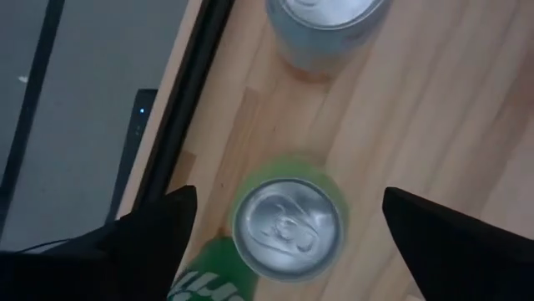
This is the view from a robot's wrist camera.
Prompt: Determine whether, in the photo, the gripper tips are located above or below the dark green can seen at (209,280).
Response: In the photo, the gripper tips are above the dark green can seen at (209,280).

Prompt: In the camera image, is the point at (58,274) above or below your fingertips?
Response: The point at (58,274) appears below the fingertips in the camera image.

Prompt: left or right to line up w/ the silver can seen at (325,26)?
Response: From what I can see, right.

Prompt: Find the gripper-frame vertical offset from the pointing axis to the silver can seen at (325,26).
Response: For the arm to point straight at the silver can seen at (325,26), its up/down shift in the gripper's frame is 6.8 centimetres up.

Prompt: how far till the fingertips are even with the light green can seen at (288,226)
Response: 1.1 centimetres in the pointing direction.

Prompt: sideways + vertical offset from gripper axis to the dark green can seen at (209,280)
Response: Aligning the claw with the dark green can seen at (209,280) in the tool frame takes 4.9 centimetres left and 8.3 centimetres down.

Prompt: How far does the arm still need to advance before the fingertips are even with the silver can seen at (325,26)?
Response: 4.7 centimetres more.

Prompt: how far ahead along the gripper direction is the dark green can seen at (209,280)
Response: 4.1 centimetres ahead.

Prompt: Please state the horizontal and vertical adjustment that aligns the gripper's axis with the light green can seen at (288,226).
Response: The sideways and vertical offset from the gripper's axis to the light green can seen at (288,226) is 0.1 centimetres left and 2.0 centimetres down.

